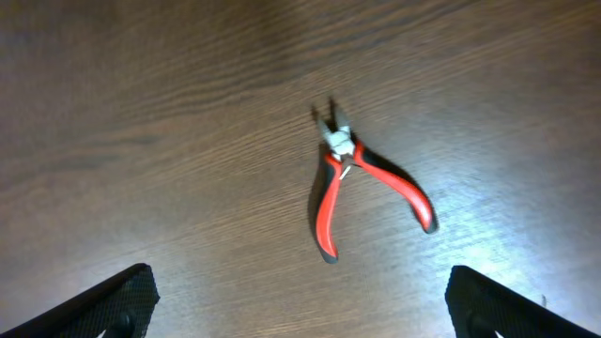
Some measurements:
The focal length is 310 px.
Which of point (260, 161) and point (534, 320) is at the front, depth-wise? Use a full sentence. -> Out of point (260, 161) and point (534, 320), closest to the camera is point (534, 320).
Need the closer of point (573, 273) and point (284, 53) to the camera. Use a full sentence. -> Looking at point (573, 273) and point (284, 53), the camera sits closer to point (284, 53).
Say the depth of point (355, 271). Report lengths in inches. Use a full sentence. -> Relative to the camera, point (355, 271) sits at a depth of 9.2 inches.
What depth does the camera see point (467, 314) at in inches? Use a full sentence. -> Measured from the camera, point (467, 314) is 3.3 inches away.
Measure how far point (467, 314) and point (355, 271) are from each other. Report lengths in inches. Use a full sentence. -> The segment joining point (467, 314) and point (355, 271) has a length of 6.1 inches.
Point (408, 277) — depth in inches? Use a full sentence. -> Point (408, 277) is at a depth of 9.1 inches.
